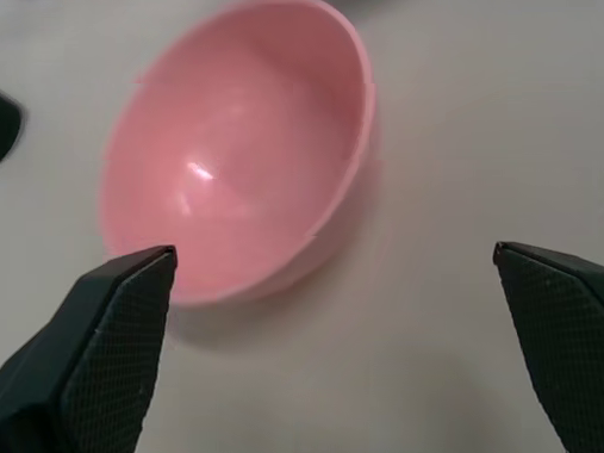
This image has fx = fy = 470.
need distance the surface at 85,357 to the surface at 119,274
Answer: 1.8 centimeters.
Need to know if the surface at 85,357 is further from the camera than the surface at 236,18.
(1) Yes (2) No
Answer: (2) No
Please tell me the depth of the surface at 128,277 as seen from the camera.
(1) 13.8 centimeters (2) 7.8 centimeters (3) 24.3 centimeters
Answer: (2) 7.8 centimeters
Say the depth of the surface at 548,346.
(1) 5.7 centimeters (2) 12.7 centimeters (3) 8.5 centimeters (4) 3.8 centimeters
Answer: (3) 8.5 centimeters
